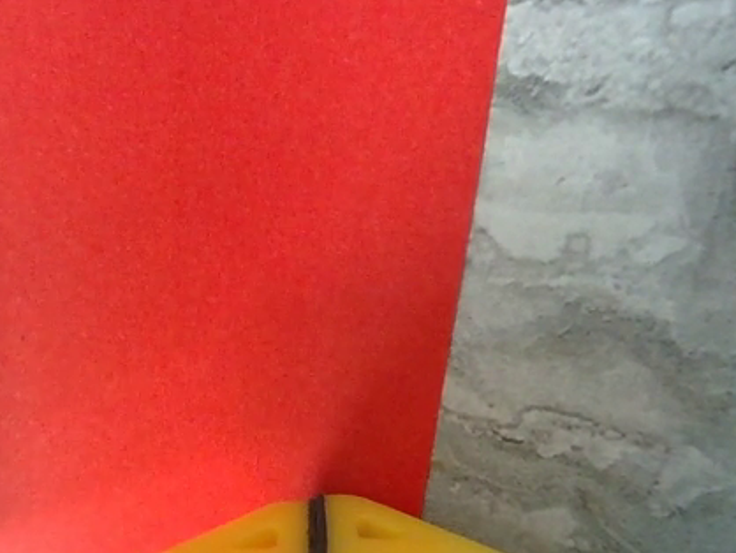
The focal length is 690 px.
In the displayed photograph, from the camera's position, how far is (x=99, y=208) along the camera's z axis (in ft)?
0.34

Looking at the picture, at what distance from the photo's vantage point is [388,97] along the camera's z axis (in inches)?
3.12

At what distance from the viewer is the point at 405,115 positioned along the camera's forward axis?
79 mm

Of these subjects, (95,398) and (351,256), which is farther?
(95,398)

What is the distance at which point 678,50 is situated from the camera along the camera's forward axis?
0.216 feet

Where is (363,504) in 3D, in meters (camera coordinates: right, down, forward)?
(-0.001, 0.029, 0.086)

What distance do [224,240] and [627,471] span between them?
5.7cm

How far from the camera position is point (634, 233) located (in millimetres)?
71

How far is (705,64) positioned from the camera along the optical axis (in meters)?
0.07

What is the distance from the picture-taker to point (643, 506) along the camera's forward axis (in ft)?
0.25

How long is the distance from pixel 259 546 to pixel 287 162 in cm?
4.6

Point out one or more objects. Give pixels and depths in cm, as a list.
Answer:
- paper [152, 166]: 9.8 cm

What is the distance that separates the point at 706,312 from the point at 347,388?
0.137 ft

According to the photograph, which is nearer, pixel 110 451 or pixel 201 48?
pixel 201 48

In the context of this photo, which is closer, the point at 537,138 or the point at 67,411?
the point at 537,138

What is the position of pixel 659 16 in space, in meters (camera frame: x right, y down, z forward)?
(0.027, -0.024, 0.066)

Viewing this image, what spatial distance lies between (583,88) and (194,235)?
5.4 centimetres

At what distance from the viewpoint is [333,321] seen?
0.287ft
